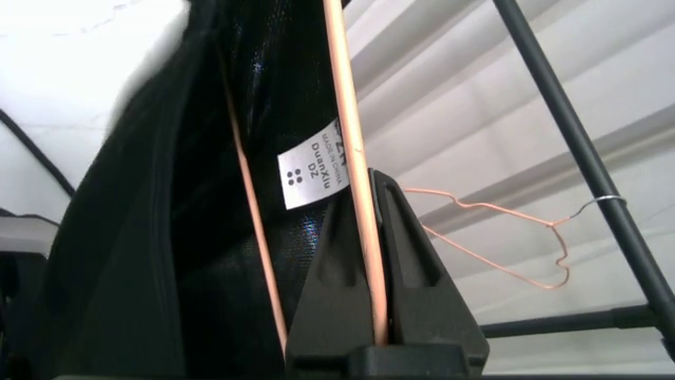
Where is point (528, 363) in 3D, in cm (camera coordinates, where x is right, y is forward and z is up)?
(49.7, 85.9, -44.0)

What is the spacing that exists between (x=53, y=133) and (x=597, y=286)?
4.999 feet

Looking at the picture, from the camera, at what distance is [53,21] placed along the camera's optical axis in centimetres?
114.8

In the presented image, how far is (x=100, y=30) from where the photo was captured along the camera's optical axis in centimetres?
124.1

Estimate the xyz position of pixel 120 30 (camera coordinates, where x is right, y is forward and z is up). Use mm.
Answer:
(-817, 1293, 617)

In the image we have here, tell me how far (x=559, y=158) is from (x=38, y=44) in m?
1.58

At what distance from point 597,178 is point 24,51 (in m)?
1.52

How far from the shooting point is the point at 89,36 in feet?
3.96

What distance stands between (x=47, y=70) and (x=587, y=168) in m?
1.45

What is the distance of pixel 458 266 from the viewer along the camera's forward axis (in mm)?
1001

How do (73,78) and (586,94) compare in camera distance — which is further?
(73,78)

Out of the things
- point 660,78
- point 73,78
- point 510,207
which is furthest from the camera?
point 73,78

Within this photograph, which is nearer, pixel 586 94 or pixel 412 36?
pixel 586 94

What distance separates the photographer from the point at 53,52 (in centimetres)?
111.3

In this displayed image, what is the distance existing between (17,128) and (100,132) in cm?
20.3

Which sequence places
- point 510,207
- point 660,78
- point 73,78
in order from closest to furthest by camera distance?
point 660,78 → point 510,207 → point 73,78

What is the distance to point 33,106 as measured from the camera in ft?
3.35

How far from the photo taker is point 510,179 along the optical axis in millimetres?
894

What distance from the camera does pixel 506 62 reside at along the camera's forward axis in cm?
87.0

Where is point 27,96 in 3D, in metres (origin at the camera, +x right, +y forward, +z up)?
(-0.928, 1.021, 0.287)

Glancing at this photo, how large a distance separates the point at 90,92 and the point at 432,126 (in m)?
1.14

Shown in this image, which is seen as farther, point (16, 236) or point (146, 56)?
point (146, 56)

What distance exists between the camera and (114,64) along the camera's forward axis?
1.23 metres
